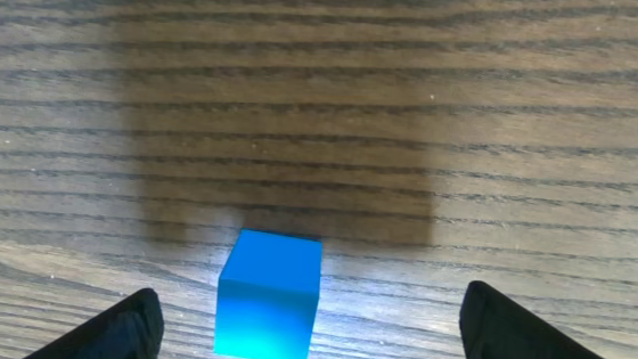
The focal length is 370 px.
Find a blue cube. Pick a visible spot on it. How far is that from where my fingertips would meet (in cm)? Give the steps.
Where the fingertips would meet: pixel (302, 310), depth ~ 9.9 cm
Blue cube: pixel (269, 287), depth ~ 9.6 cm
Forward = object depth - fingertip depth = 9.6 - 9.9 = -0.3 cm
Right of the fingertips ~ -0.9 cm
Down from the fingertips ~ -0.7 cm
Straight-line distance = sqrt(forward**2 + right**2 + down**2) = sqrt((-0.3)**2 + (-0.9)**2 + (-0.7)**2) = 1.2 cm
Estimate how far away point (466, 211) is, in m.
0.12
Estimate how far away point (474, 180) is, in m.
0.11
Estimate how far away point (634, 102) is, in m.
0.10
